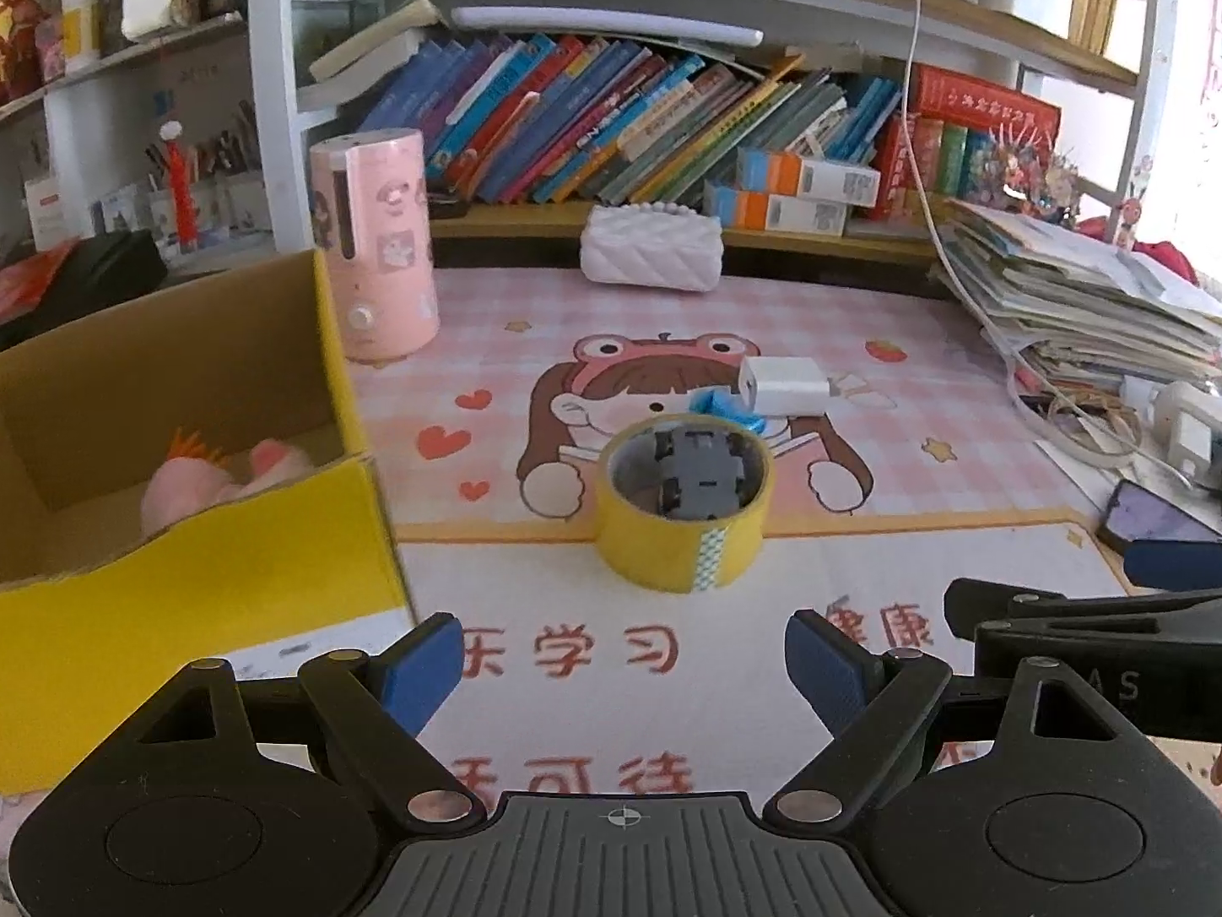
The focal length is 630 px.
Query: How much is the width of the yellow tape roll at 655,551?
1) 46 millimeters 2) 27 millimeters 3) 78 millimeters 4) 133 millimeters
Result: 3)
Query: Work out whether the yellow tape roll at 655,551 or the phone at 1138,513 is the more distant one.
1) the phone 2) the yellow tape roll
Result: 1)
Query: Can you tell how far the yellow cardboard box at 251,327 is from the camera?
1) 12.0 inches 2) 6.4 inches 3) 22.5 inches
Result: 1)
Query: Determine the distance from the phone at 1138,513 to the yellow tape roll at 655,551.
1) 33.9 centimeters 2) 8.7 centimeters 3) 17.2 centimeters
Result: 1)
